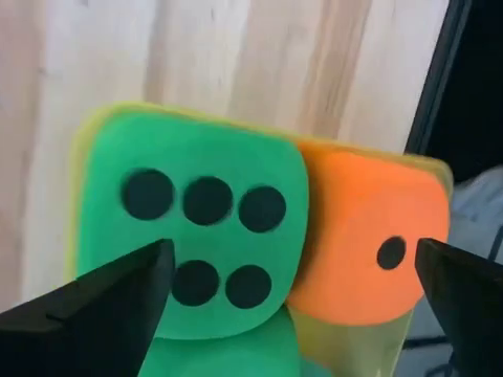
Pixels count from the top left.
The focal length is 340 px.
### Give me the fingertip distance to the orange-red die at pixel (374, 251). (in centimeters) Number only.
5.7

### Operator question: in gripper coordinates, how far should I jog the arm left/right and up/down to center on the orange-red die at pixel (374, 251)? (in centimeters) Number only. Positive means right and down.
(3.8, 2.1)

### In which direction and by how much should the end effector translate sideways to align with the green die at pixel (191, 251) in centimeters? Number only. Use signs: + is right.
-3.5

